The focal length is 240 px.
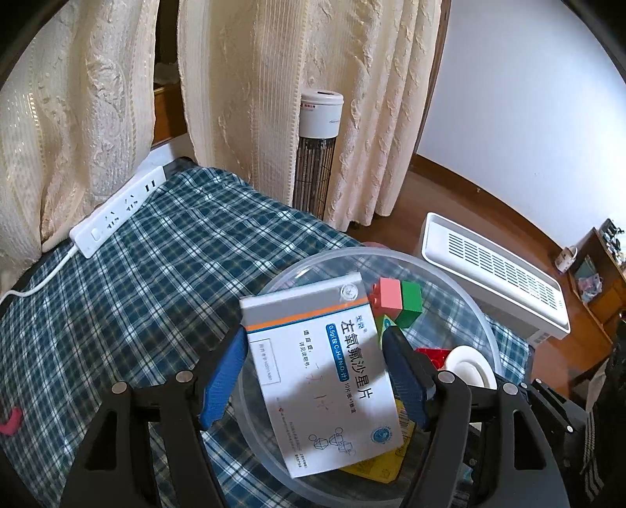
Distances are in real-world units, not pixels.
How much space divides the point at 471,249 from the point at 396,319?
447 mm

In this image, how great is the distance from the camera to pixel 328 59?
507 mm

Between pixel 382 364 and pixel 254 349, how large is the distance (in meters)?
0.062

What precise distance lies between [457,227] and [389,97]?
666 mm

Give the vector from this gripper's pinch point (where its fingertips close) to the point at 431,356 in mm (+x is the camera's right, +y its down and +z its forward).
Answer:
(97, 41, 41)

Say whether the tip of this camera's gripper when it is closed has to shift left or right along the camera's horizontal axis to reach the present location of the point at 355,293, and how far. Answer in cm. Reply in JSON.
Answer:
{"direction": "right", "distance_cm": 2.1}

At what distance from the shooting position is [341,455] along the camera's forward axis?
0.302 ft

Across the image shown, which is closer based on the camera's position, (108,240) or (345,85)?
(108,240)

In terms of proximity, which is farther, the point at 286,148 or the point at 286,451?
the point at 286,148

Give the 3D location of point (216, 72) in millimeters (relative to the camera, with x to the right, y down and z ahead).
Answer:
(-180, -355, 310)

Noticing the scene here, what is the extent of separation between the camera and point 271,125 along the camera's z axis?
382 mm

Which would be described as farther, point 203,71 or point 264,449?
point 203,71

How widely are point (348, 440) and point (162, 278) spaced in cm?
23.2

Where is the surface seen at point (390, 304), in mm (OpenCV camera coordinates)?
(64, 33, 193)

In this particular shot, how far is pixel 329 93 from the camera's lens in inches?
16.65

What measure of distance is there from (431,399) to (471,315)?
176 mm

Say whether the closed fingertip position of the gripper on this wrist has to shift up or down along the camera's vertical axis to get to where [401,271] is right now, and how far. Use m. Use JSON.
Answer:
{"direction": "up", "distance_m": 0.028}

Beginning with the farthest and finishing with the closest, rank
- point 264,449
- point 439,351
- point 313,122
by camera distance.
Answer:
point 313,122 > point 439,351 > point 264,449

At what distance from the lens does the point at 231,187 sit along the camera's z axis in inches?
13.39

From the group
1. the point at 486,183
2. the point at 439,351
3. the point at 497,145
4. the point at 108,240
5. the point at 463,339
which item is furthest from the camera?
the point at 486,183

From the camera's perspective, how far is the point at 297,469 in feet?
0.287

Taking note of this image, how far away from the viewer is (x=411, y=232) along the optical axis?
4.928ft

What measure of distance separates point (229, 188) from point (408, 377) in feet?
1.132

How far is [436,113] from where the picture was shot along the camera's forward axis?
1727 millimetres

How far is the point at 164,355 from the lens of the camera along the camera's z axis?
17.0cm

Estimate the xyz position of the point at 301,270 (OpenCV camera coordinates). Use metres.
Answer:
(-0.011, 0.006, 0.209)

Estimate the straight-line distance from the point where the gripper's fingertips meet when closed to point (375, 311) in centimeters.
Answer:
8.8
